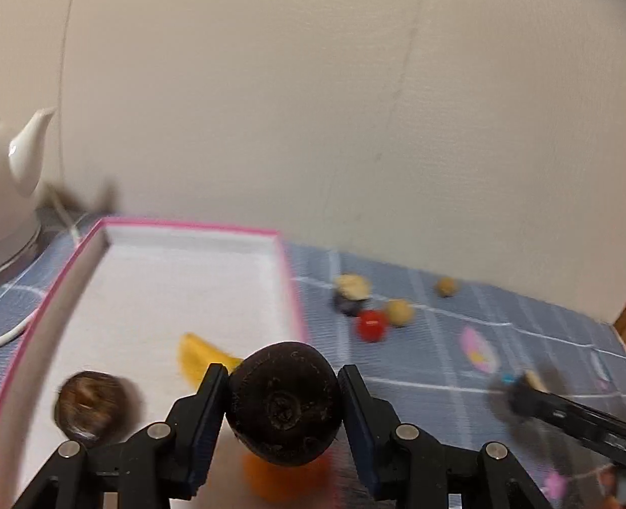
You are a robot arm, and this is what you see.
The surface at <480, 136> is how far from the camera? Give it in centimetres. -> 30.7 cm
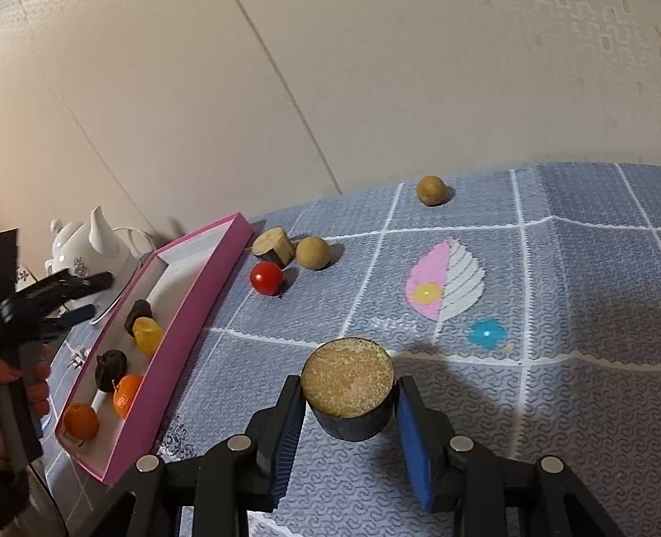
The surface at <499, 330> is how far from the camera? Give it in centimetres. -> 13.8 cm
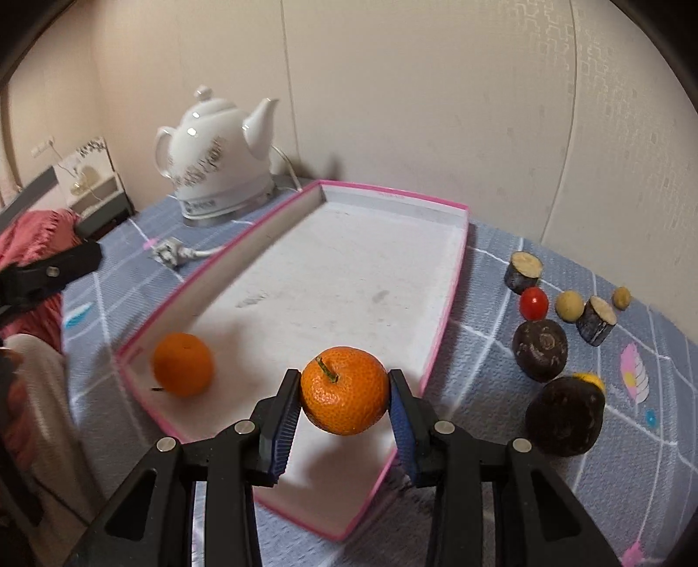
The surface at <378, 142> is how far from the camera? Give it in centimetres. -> 31.4 cm
